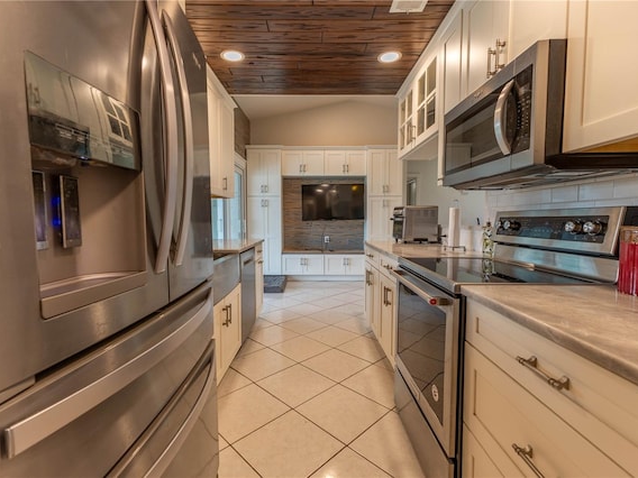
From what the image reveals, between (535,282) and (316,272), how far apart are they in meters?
4.32

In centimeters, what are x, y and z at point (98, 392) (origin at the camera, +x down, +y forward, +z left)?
(28, 58, 40)

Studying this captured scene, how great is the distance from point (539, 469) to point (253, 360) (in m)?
2.07

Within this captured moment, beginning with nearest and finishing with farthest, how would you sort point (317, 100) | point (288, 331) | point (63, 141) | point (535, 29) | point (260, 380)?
1. point (63, 141)
2. point (535, 29)
3. point (260, 380)
4. point (288, 331)
5. point (317, 100)

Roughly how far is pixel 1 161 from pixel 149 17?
1.75 ft

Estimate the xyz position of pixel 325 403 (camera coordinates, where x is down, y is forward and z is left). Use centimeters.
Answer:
(100, 196, -4)

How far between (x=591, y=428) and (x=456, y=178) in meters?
1.39

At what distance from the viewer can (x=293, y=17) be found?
2.20m

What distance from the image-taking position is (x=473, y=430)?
109 centimetres

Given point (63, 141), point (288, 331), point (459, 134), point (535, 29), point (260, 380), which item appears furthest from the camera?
point (288, 331)

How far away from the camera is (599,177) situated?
1.29 meters

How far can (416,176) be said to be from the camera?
677 cm

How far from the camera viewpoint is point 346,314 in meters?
3.70

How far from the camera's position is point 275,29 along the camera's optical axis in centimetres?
236

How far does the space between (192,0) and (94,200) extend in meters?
1.95

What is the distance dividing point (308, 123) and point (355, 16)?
3.49 metres

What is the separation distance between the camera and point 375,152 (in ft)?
17.5

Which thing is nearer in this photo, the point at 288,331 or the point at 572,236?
the point at 572,236

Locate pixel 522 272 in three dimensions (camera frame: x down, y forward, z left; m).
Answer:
(0.15, 1.46, -0.91)

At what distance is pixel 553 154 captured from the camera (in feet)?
3.79

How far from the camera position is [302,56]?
280 cm

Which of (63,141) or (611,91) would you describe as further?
(611,91)

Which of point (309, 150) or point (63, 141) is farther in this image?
point (309, 150)
